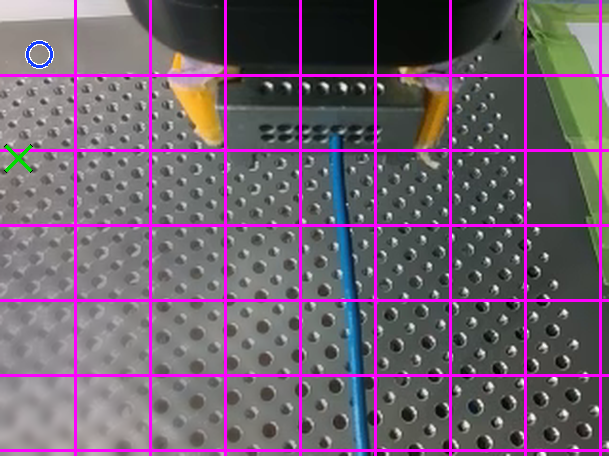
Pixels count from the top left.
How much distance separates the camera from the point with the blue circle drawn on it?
Relative to the camera, the point with the blue circle drawn on it sits at a depth of 18.0 in.
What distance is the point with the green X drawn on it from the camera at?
In this image, the depth of the point with the green X drawn on it is roughly 16.3 in.
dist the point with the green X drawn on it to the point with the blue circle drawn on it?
Measured point to point, the point with the green X drawn on it and the point with the blue circle drawn on it are 3.8 in apart.
